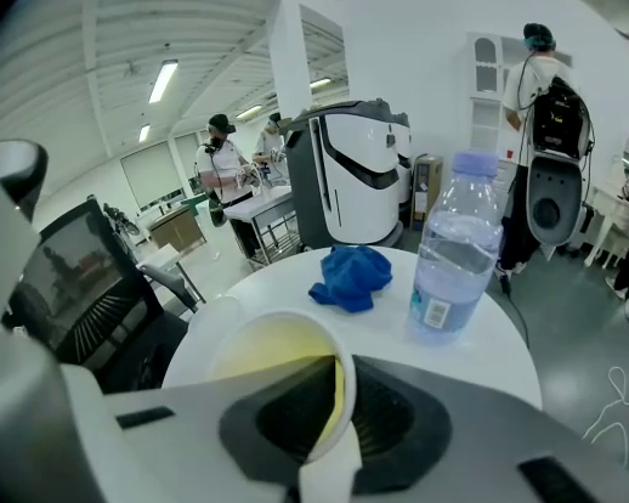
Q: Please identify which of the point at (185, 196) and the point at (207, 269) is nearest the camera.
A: point at (207, 269)
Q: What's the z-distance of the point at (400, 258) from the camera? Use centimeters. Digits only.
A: 30
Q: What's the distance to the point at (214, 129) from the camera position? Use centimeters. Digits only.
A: 131
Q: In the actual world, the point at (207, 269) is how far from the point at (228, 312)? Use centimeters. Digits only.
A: 243
